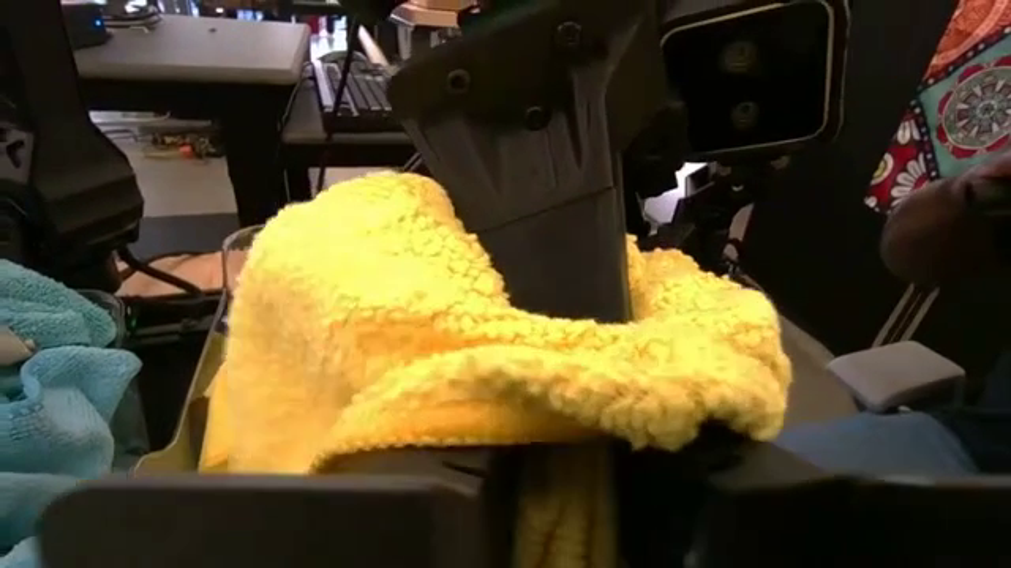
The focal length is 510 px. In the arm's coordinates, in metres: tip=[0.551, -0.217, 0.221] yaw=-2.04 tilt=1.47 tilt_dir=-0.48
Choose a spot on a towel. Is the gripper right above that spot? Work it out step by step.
Towel: pixel (387, 357)
Going straight down, the gripper lands at: (557, 378)
Offset right in the picture ≈ -0.030 m
Offset up in the picture ≈ -0.027 m, ignoring height (the point only appears above the landing spot because of the viewpoint)
Picture right, in the arm's axes = (cos(yaw), sin(yaw)) = (cos(-2.04), sin(-2.04)) = (-0.452, -0.892)
Picture up, in the arm's axes = (-sin(yaw), cos(yaw)) = (0.892, -0.452)
Move = offset right × picture right + offset up × picture up = -0.030 × (-0.452, -0.892) + (-0.027) × (0.892, -0.452) = (-0.011, 0.039) m
New position = tip + move = (0.551, -0.217) + (-0.011, 0.039) = (0.540, -0.178) m
Length of the move = √((-0.011)² + 0.039²) = 0.041 m
Lined up (within 0.02 m)? 0.041 ≥ 0.02, so no
